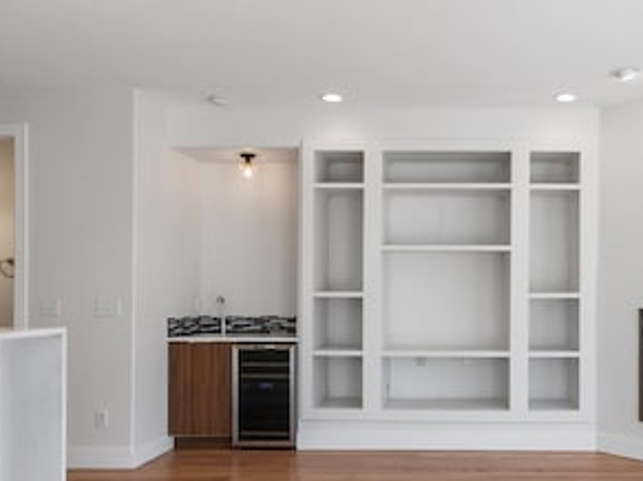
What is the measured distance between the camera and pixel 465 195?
520 cm

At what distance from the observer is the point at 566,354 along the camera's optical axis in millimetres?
4493

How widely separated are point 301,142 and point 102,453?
2611 mm

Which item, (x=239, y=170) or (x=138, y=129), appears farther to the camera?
(x=239, y=170)

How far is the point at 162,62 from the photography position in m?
4.24

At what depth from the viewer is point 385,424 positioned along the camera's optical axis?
4.74 meters

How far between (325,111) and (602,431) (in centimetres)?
320

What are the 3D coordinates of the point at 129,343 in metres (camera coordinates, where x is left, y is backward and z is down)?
(1.26, -4.64, 0.72)

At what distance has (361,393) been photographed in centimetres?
521

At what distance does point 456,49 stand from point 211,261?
298 cm

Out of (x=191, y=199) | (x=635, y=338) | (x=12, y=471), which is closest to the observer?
(x=12, y=471)

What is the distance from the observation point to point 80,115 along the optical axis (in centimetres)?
483

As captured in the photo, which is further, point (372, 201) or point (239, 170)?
point (239, 170)

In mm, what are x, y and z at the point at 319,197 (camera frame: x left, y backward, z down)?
(-20, -5367, -341)

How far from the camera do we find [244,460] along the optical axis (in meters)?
4.63

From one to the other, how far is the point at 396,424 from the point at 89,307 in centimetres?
230

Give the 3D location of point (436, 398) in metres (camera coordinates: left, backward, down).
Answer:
(-0.95, -5.07, 1.30)

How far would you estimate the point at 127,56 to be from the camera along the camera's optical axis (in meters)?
4.16

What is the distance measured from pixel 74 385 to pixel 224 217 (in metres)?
1.80

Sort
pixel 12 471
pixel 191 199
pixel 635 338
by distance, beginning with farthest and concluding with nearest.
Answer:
1. pixel 191 199
2. pixel 635 338
3. pixel 12 471

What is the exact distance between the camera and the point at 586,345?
4.46 m

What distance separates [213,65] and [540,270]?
2.85 metres
